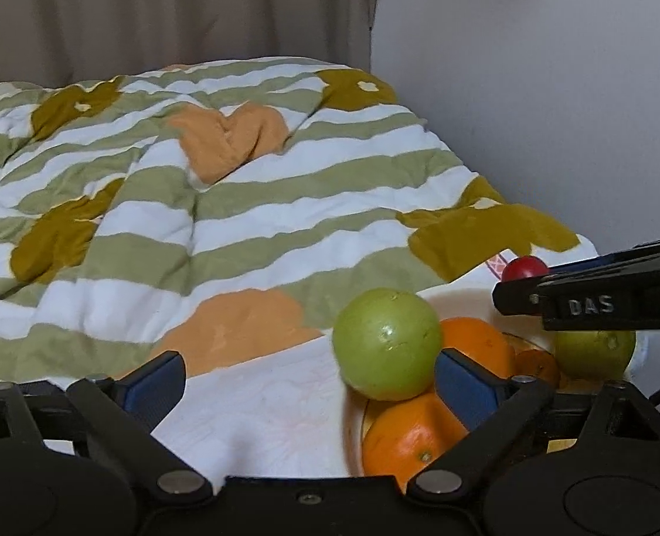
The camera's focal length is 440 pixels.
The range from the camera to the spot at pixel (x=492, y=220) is 20.4 inches.
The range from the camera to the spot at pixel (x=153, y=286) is 19.4 inches.
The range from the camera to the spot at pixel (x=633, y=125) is 22.2 inches.
